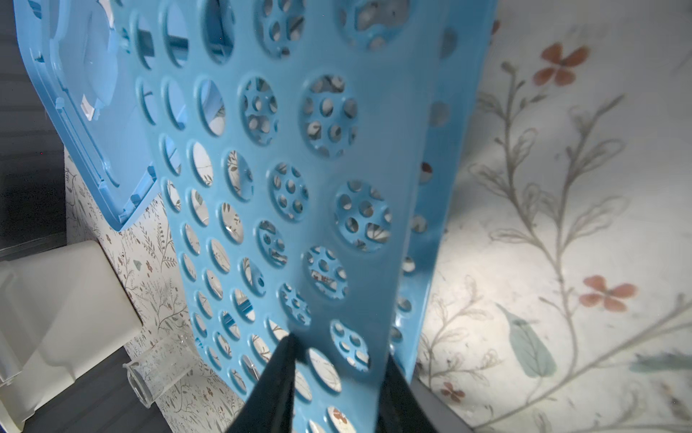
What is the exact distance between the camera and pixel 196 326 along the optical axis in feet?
0.492

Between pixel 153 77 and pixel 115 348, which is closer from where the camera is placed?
pixel 153 77

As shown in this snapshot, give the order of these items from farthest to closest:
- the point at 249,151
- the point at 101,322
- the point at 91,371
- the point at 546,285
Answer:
the point at 91,371 > the point at 101,322 > the point at 546,285 > the point at 249,151

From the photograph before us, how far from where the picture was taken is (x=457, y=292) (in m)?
0.115

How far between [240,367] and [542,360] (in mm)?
142

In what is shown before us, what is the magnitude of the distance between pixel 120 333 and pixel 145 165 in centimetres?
36.7

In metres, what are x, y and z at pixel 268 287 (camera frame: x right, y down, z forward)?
(-0.025, 0.027, 0.091)

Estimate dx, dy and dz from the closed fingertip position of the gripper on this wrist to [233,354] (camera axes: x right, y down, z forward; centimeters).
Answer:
(-5.2, 2.1, 3.4)

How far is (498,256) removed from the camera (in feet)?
0.331

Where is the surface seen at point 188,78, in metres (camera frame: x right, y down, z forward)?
(-0.048, -0.041, 0.081)

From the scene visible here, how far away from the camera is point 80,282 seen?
16.23 inches

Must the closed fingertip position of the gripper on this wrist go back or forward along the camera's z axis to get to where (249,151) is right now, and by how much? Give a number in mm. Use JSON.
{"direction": "back", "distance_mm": 19}

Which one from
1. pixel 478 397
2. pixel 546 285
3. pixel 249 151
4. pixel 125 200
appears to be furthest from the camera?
pixel 125 200

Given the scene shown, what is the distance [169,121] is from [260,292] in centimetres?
7.3

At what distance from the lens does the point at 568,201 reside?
3.30 inches

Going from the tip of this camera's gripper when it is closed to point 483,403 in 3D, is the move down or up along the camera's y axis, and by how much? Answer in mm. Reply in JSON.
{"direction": "down", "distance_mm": 43}

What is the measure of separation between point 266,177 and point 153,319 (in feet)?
1.584

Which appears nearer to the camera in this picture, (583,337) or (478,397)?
(583,337)

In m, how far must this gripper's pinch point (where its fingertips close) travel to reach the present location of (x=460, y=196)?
0.078

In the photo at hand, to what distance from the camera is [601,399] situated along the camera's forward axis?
97mm

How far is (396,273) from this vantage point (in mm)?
60

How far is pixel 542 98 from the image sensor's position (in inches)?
3.13

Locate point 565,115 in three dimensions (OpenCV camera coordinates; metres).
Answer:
(0.075, -0.029, 0.078)

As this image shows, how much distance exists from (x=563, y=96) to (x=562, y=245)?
1.90 inches

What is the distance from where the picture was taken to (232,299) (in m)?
0.112

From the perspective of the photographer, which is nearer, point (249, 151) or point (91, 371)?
point (249, 151)

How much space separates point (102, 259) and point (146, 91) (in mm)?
503
